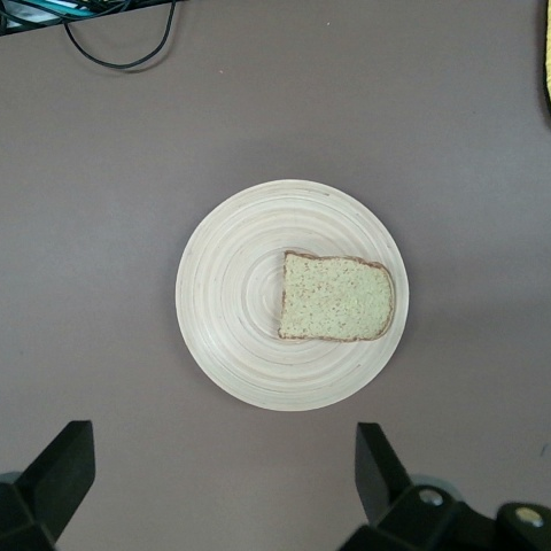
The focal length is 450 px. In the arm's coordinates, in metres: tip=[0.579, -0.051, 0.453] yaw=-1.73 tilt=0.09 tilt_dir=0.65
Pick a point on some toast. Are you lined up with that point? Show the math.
Toast: pixel (336, 299)
Going straight down, the gripper lands at: (267, 316)
Gap right in the image ≈ 0.092 m
Gap up in the image ≈ 0.024 m
Image right, in the arm's axes = (cos(yaw), sin(yaw)) = (cos(-1.73), sin(-1.73)) = (-0.159, -0.987)
Image up, in the arm's axes = (-sin(yaw), cos(yaw)) = (0.987, -0.159)
Move = gap right × image right + gap up × image up = 0.092 × (-0.159, -0.987) + 0.024 × (0.987, -0.159) = (0.009, -0.095) m
Goal = tip + move = (0.579, -0.051) + (0.009, -0.095) = (0.588, -0.146) m
Distance to move = √(0.009² + (-0.095)²) = 0.095 m
Lined up (within 0.02 m)? 0.095 ≥ 0.02, so no
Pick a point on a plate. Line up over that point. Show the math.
Plate: pixel (226, 333)
Going straight down, the gripper lands at: (267, 316)
Gap right in the image ≈ -0.054 m
Gap up in the image ≈ -0.021 m
Image right, in the arm's axes = (cos(yaw), sin(yaw)) = (cos(-1.73), sin(-1.73)) = (-0.159, -0.987)
Image up, in the arm's axes = (-sin(yaw), cos(yaw)) = (0.987, -0.159)
Move = gap right × image right + gap up × image up = -0.054 × (-0.159, -0.987) + (-0.021) × (0.987, -0.159) = (-0.012, 0.057) m
Goal = tip + move = (0.579, -0.051) + (-0.012, 0.057) = (0.567, 0.006) m
Distance to move = √((-0.012)² + 0.057²) = 0.058 m
Lined up to begin with (within 0.02 m)? 0.058 ≥ 0.02, so no
